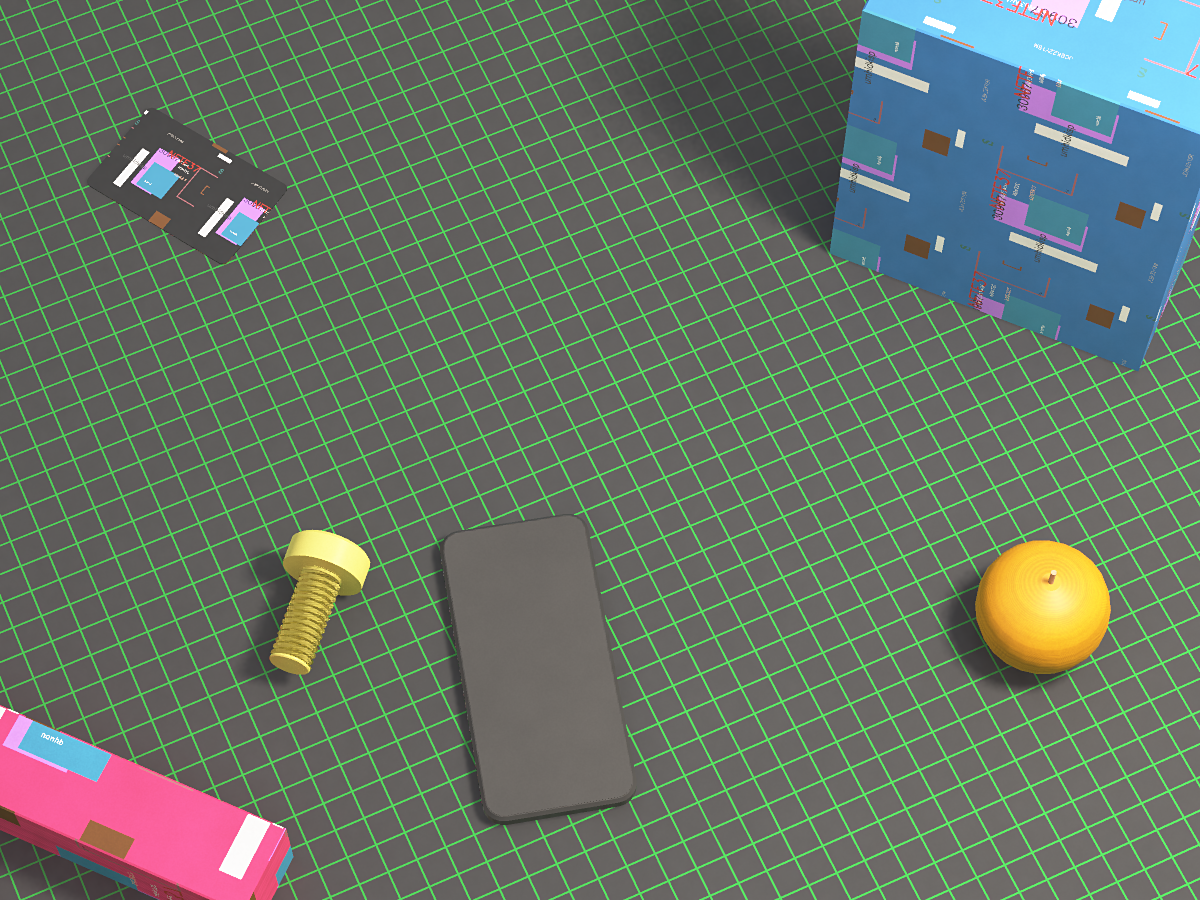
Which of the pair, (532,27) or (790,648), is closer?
(790,648)

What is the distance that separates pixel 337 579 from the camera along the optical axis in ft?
4.627

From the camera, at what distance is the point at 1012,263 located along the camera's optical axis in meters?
1.450

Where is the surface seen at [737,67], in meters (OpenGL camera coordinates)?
(0.069, 0.193, -1.562)

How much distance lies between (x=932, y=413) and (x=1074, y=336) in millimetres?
78

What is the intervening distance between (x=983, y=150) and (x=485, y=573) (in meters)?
0.298

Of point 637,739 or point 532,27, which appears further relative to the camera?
point 532,27

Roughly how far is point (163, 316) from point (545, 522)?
218mm

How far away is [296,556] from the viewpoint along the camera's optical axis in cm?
140.4

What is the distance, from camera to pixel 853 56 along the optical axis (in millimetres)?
1565

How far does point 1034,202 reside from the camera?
1398 millimetres

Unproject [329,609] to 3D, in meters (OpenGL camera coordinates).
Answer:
(-0.123, -0.072, -1.405)

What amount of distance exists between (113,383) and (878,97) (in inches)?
15.41

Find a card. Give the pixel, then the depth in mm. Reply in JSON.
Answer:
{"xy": [187, 185], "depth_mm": 1530}

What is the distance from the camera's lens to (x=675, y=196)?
152.8cm

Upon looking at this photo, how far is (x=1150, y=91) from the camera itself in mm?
1309

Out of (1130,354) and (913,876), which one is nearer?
(913,876)

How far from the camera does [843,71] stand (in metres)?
1.561

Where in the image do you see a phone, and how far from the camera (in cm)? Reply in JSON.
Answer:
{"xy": [537, 670], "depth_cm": 140.7}
